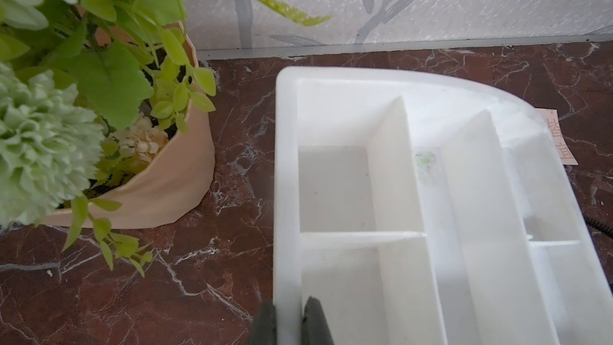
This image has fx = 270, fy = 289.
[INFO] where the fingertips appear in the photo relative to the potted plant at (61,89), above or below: below
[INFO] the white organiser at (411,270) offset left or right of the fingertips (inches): right 2
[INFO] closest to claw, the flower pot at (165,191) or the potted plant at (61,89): potted plant
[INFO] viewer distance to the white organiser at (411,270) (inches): 5
